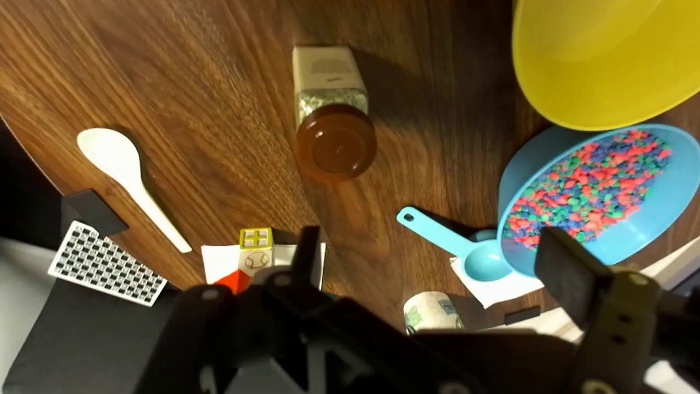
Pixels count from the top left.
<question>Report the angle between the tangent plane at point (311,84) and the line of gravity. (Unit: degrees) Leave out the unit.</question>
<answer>6</answer>
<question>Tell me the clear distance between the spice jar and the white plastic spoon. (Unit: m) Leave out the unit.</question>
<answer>0.140</answer>
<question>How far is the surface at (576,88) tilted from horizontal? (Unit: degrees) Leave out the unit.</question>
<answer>73</answer>
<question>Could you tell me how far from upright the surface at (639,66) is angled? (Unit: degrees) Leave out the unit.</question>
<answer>19</answer>
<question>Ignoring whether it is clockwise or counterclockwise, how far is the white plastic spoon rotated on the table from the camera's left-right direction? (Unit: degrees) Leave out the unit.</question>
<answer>71</answer>
